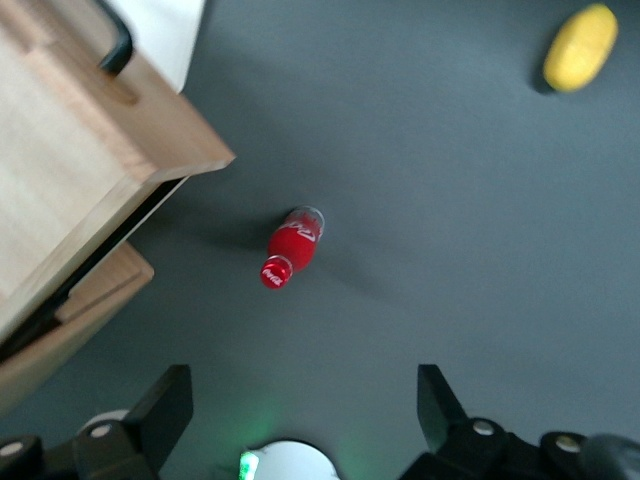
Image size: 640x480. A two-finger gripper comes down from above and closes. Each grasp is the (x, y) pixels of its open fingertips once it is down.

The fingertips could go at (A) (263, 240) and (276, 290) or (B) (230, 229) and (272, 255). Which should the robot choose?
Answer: A

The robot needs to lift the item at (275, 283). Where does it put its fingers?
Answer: [[258, 253], [301, 276]]

